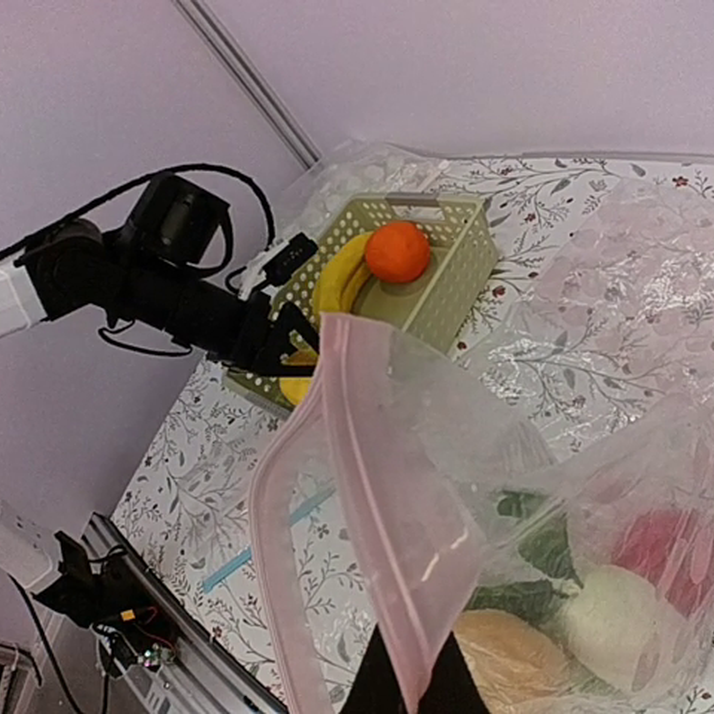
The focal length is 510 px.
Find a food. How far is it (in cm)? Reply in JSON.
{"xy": [397, 249], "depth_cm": 56.5}
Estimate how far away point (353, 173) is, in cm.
75.5
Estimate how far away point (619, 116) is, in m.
0.54
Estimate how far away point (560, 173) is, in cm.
59.7
